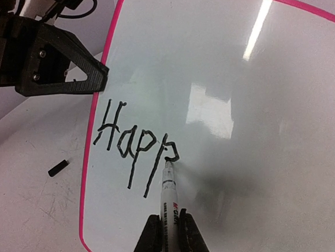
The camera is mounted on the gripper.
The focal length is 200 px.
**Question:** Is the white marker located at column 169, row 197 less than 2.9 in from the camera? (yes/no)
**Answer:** no

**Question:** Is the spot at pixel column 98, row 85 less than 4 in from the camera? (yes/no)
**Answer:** no

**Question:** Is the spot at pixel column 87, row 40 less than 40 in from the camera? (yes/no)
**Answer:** yes

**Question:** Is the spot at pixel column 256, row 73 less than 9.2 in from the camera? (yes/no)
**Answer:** yes

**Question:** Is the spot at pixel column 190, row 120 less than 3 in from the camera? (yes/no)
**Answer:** no

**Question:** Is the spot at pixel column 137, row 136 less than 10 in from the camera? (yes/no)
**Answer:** yes

